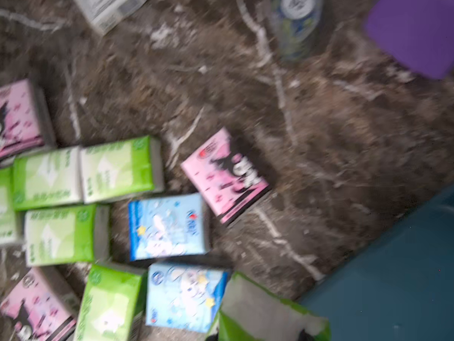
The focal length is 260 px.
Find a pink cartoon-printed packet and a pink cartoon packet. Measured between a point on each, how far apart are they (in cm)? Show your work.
Pink cartoon-printed packet: pixel (219, 170), depth ≈ 23.6 cm
Pink cartoon packet: pixel (19, 132), depth ≈ 26.1 cm
Gap in the image plane ≈ 21.2 cm
Depth gap = 26.1 − 23.6 = 2.5 cm
Distance = √(gap in the image plane² + depth gap²) = √(21.2² + 2.5²) = 21.3 cm
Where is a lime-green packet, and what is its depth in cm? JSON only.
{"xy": [67, 233], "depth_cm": 24.4}
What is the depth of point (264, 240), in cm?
25.5
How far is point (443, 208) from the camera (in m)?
0.236
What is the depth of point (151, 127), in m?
0.276
